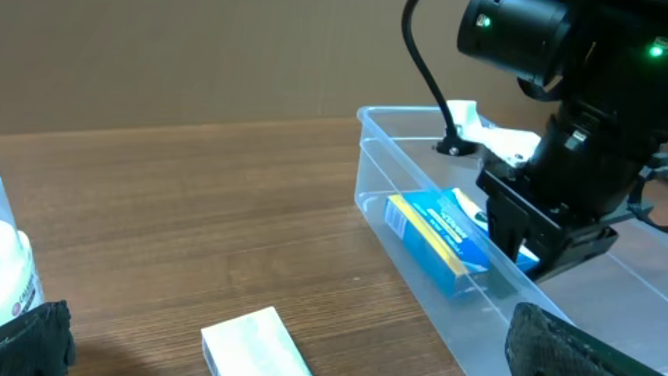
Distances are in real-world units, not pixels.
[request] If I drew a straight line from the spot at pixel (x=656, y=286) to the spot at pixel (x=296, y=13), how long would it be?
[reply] That's roughly 0.457 metres.
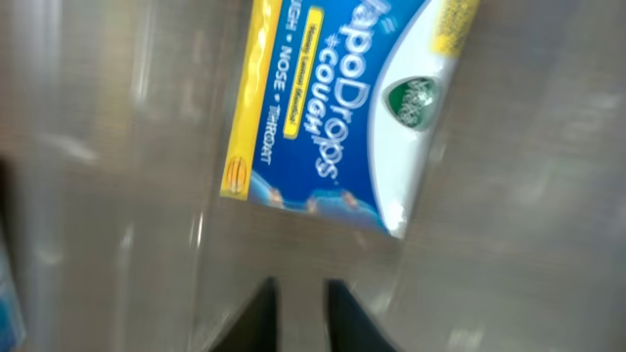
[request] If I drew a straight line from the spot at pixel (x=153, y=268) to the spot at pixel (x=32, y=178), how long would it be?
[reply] That's roughly 0.081 metres.
